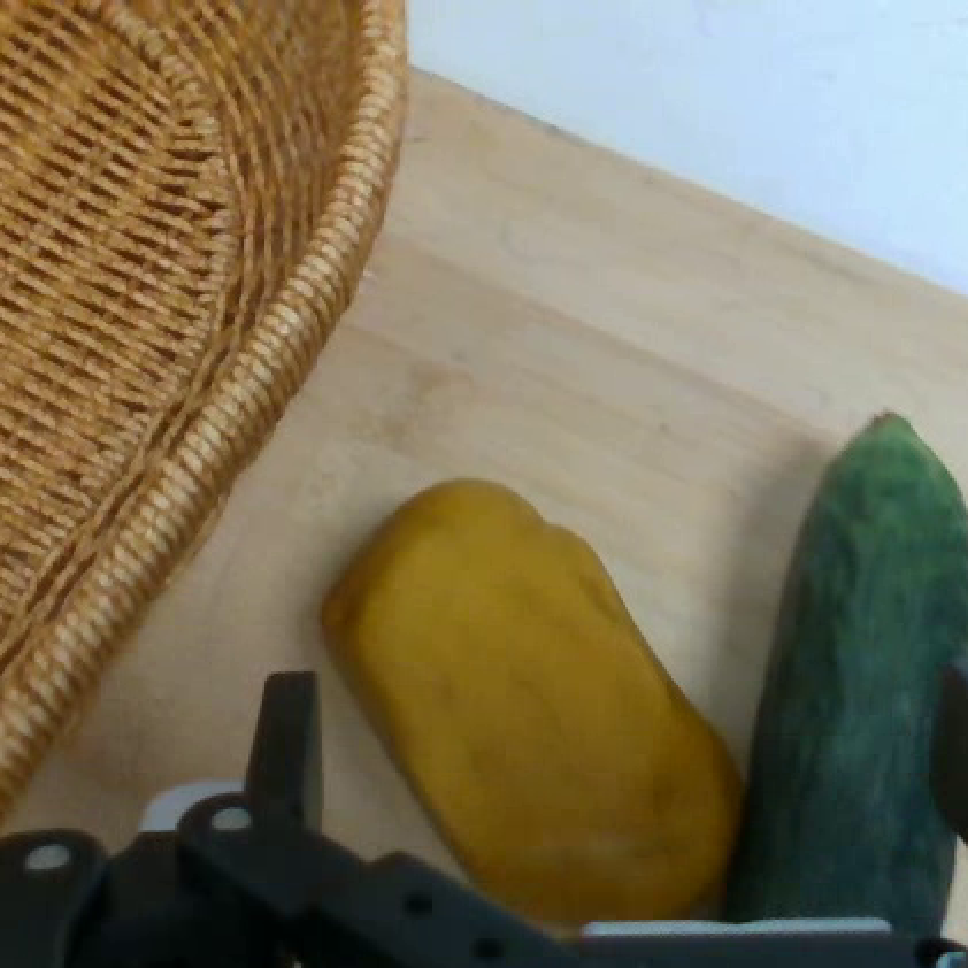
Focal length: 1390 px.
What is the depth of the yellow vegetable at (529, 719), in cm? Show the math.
True size ≈ 4.7 cm
Opposite edges: (421, 792), (644, 642)
Size in pixels = √((644 − 421)² + (792 − 642)²) = 269 px
Distance = focal length × true size / size in pixels = 1390 × 4.7 / 269 = 24.3 cm
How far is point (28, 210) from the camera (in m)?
0.33
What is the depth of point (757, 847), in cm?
24.3
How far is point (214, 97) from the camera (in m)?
0.33
